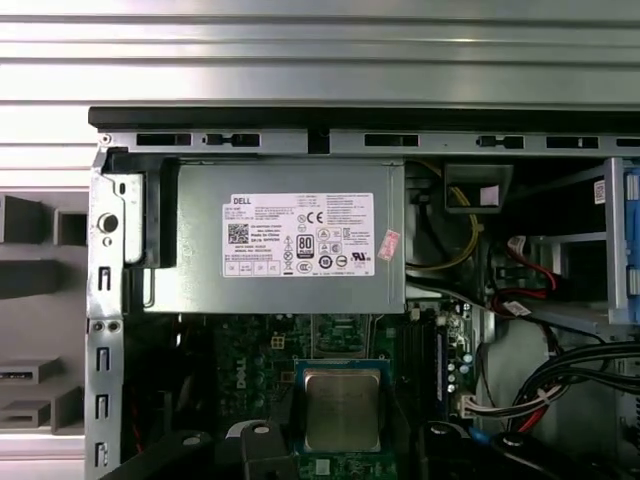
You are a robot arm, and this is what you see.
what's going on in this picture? it's a view from above into an open dell desktop computer, showing the power supply, a cpu, a green circuit board and some cables, with dark gripper parts at the bottom edge.
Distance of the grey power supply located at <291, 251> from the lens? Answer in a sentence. The distance from the camera to the grey power supply located at <291, 251> is 8.0 inches.
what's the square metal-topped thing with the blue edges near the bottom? a cpu
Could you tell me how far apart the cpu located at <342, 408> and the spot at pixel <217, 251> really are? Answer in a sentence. The distance of the cpu located at <342, 408> from the spot at pixel <217, 251> is about 3.9 inches.
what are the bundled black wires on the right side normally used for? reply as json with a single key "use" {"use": "carrying power or signals between computer parts"}
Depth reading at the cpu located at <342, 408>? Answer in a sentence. As far as I can tell, the cpu located at <342, 408> is 5.9 inches from the camera.
